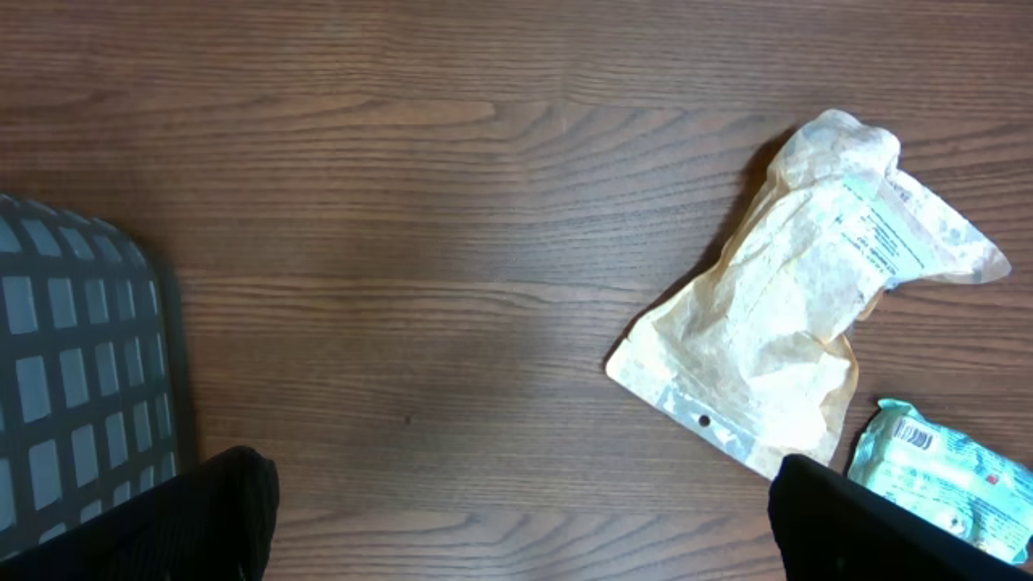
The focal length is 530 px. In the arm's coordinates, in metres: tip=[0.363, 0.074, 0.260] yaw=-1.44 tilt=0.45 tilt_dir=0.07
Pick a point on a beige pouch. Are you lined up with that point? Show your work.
Beige pouch: at (733, 357)
Spot straight below the gripper: (505, 336)
Gap right in the image ≈ 0.143 m
Gap up in the image ≈ -0.009 m
Image right, in the arm's axes = (cos(yaw), sin(yaw)) = (cos(-1.44), sin(-1.44)) = (0.130, -0.991)
Image up, in the arm's axes = (-sin(yaw), cos(yaw)) = (0.991, 0.130)
Move = gap right × image right + gap up × image up = 0.143 × (0.130, -0.991) + (-0.009) × (0.991, 0.130) = (0.010, -0.143) m
Goal = tip + move = (0.363, 0.074) + (0.010, -0.143) = (0.373, -0.069) m
Length of the move = √(0.010² + (-0.143)²) = 0.143 m
Lined up (within 0.02 m)? 0.143 ≥ 0.02, so no
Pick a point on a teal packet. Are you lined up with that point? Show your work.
Teal packet: at (924, 465)
Spot straight below the gripper: (505, 336)
Gap right in the image ≈ 0.281 m
Gap up in the image ≈ -0.082 m
Image right, in the arm's axes = (cos(yaw), sin(yaw)) = (cos(-1.44), sin(-1.44)) = (0.130, -0.991)
Image up, in the arm's axes = (-sin(yaw), cos(yaw)) = (0.991, 0.130)
Move = gap right × image right + gap up × image up = 0.281 × (0.130, -0.991) + (-0.082) × (0.991, 0.130) = (-0.045, -0.289) m
Goal = tip + move = (0.363, 0.074) + (-0.045, -0.289) = (0.318, -0.215) m
Length of the move = √((-0.045)² + (-0.289)²) = 0.292 m
Lined up (within 0.02 m)? 0.292 ≥ 0.02, so no
